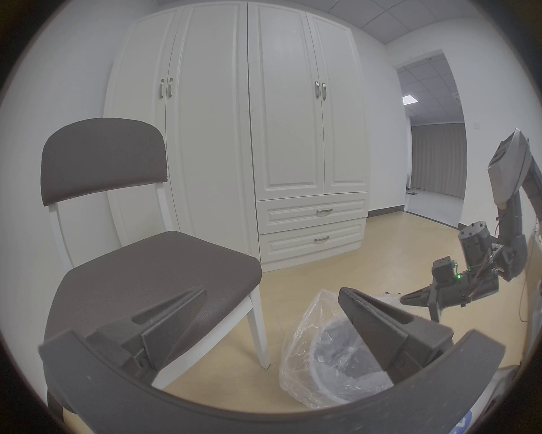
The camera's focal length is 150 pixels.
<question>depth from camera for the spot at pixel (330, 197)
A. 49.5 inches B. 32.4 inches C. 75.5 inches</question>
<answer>B.</answer>
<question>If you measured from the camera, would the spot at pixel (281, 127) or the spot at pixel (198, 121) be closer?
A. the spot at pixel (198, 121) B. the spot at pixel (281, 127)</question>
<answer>A.</answer>
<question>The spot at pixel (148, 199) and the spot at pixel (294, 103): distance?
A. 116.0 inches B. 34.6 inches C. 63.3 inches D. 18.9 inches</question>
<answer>B.</answer>
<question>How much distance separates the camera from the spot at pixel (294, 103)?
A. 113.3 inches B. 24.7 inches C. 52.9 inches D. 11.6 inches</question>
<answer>B.</answer>
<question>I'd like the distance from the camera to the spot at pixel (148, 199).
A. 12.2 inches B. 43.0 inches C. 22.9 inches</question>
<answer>C.</answer>
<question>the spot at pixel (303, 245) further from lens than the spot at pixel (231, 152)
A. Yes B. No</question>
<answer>A.</answer>
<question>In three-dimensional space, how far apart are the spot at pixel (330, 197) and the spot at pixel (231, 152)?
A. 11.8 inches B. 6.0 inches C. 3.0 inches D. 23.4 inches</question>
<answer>D.</answer>
